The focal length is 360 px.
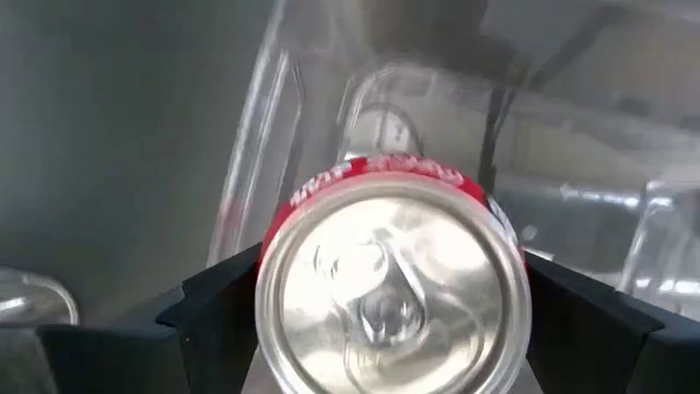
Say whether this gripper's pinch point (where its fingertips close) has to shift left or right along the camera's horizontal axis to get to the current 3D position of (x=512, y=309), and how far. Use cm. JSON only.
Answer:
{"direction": "right", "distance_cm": 2.3}

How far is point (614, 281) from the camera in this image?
20.0 centimetres

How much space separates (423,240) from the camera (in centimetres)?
7.5

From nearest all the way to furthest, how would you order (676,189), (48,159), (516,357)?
(516,357), (676,189), (48,159)

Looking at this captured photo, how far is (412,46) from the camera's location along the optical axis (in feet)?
0.671

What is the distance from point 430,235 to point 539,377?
0.047 m

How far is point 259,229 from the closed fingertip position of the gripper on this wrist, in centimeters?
12.8

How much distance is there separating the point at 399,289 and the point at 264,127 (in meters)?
0.166

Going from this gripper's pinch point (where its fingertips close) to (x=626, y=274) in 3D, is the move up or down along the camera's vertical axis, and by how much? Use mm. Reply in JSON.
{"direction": "down", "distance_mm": 23}

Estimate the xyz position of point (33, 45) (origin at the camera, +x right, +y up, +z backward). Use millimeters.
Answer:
(-206, 100, -226)

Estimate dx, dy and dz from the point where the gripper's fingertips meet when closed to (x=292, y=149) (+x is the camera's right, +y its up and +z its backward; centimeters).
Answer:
(-4.7, 5.0, -10.4)

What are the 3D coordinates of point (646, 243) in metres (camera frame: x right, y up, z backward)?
(0.165, -0.024, -0.197)

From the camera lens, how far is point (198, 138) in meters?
0.219

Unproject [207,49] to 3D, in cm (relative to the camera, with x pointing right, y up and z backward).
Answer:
(-9.0, 9.2, -21.6)

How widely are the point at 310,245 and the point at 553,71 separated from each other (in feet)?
0.627

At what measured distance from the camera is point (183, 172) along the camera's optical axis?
22.1 centimetres

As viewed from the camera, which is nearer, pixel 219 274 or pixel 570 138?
pixel 219 274

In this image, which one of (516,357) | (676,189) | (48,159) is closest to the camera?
(516,357)

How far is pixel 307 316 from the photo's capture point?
0.077m

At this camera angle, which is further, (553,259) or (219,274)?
(553,259)

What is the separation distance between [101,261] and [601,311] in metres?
0.267

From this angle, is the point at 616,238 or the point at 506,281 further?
the point at 616,238

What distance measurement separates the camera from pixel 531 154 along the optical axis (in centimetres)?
20.1

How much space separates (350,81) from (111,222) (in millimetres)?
177

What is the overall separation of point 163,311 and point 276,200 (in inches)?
6.07

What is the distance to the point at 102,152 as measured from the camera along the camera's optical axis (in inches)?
8.85

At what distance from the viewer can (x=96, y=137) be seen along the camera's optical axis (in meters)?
0.225
